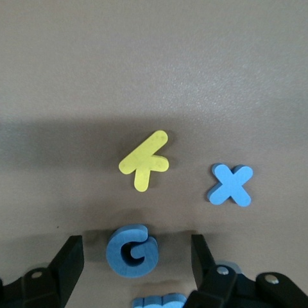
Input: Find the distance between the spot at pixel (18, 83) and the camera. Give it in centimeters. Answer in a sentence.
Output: The spot at pixel (18, 83) lies at roughly 14.0 centimetres from the camera.
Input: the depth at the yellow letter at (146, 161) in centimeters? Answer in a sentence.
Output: From where the picture was taken, the yellow letter at (146, 161) is about 14.0 centimetres away.
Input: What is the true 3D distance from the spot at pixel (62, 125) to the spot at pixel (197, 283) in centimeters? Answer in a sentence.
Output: The direct distance between the spot at pixel (62, 125) and the spot at pixel (197, 283) works out to 11.6 centimetres.
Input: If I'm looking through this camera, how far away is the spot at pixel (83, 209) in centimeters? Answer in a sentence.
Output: Looking through the camera, the spot at pixel (83, 209) is about 15.1 centimetres away.
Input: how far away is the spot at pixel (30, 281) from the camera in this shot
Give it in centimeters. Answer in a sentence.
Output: The distance between the camera and the spot at pixel (30, 281) comes out to 10.6 centimetres.
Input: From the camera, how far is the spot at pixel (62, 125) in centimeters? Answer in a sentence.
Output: The spot at pixel (62, 125) appears at a camera distance of 14.4 centimetres.
